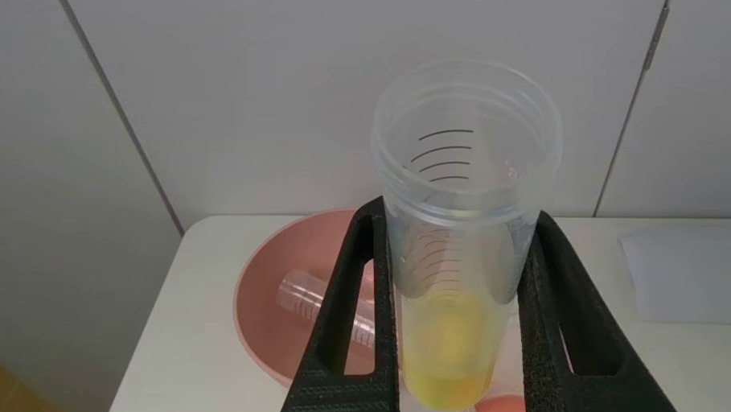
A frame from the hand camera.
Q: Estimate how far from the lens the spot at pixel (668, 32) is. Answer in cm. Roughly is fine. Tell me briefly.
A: 34cm from the camera.
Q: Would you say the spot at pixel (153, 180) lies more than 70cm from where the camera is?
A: No.
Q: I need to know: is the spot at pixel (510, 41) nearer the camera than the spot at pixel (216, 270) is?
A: Yes.
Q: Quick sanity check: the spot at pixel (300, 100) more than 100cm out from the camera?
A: No.
